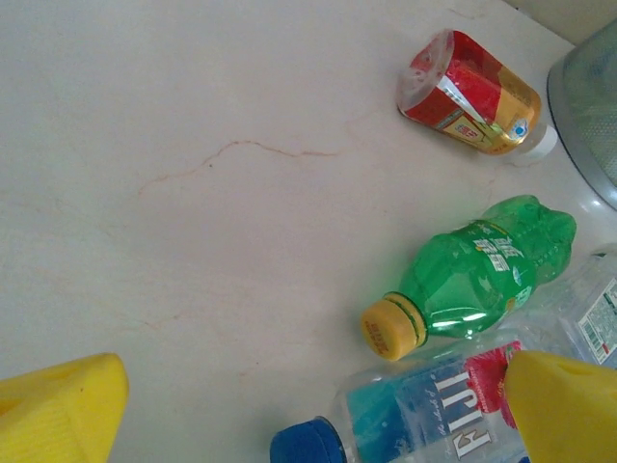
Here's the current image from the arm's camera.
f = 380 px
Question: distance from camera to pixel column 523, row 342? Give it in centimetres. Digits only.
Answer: 21.1

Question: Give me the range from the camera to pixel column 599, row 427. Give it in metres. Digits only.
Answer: 0.064

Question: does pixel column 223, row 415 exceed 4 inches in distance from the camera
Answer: Yep.

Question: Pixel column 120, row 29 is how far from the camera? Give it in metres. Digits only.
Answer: 0.213

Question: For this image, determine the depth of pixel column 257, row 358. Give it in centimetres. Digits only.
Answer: 19.0

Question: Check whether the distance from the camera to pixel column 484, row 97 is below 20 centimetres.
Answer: Nope.

